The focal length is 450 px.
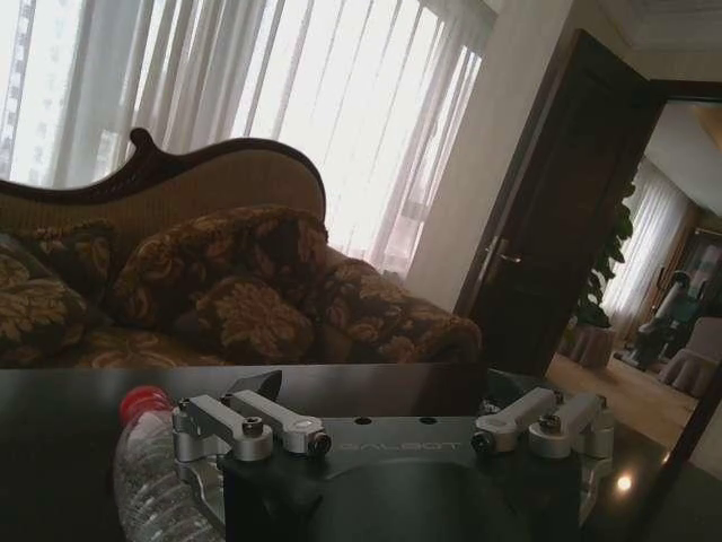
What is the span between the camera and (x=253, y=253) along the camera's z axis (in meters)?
1.52

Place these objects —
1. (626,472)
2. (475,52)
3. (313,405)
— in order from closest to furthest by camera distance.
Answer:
(313,405), (626,472), (475,52)

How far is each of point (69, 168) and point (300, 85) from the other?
1.16m

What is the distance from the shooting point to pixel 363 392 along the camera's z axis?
21.87 inches

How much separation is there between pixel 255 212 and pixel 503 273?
4.331 ft

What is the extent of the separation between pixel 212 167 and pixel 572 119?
5.476ft

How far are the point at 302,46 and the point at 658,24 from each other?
1912 mm

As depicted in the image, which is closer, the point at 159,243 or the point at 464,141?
the point at 159,243

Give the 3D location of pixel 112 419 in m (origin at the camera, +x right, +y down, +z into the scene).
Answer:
(-0.205, 0.118, 0.362)

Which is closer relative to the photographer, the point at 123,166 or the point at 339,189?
the point at 123,166

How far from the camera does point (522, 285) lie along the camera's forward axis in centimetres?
235.8

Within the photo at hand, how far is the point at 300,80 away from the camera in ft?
7.61

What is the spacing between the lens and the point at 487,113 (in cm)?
232.5

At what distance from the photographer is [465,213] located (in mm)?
2375

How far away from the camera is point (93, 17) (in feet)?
5.63

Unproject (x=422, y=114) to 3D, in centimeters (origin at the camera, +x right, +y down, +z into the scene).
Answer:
(38.8, -103.9, 289.9)

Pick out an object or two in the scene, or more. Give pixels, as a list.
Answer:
- bottle [147,469]

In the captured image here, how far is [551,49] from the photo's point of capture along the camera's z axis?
81.78 inches
